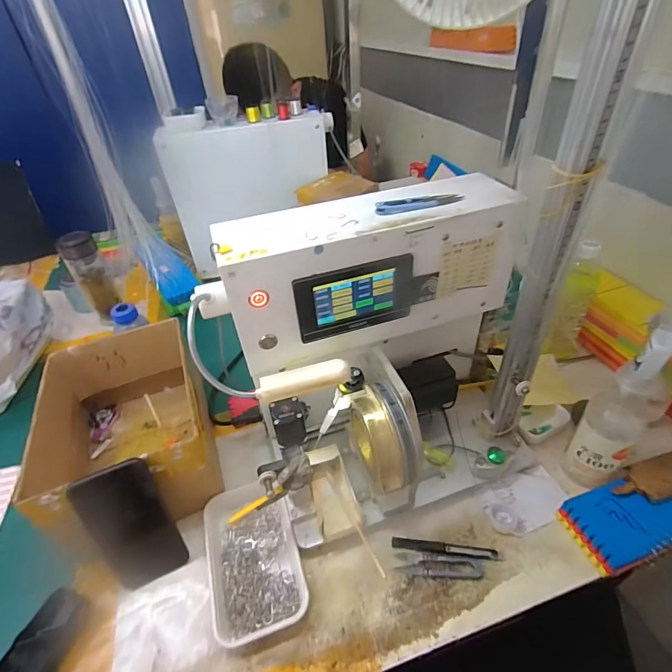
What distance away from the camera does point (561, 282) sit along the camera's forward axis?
1.263 ft

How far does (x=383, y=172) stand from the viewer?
1428mm

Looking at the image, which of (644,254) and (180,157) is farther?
(180,157)

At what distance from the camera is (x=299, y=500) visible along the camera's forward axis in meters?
0.503

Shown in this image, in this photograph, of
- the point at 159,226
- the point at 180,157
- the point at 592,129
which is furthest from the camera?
the point at 159,226

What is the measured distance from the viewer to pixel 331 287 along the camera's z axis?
0.421m

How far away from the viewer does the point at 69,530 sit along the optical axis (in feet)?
1.470

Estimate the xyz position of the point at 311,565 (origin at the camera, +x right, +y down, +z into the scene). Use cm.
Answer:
(-3.0, 27.7, 47.9)

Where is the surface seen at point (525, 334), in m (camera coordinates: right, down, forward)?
(0.209, -0.002, 0.439)

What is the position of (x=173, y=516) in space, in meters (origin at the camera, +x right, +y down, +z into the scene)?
(-0.197, 0.220, 0.483)

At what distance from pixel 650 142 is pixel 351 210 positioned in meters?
0.431

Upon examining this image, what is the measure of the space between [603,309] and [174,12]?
1.827m

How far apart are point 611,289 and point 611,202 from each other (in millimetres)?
143

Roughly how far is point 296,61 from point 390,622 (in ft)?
5.830

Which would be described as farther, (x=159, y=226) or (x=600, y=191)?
(x=159, y=226)

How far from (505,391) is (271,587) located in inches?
14.31

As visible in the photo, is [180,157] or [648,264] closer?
[648,264]

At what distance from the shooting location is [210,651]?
0.418 meters

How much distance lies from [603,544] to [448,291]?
12.73 inches

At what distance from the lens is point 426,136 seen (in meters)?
1.104

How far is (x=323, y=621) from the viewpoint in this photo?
435 millimetres

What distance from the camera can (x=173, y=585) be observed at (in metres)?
0.470

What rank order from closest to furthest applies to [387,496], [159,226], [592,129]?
[592,129]
[387,496]
[159,226]
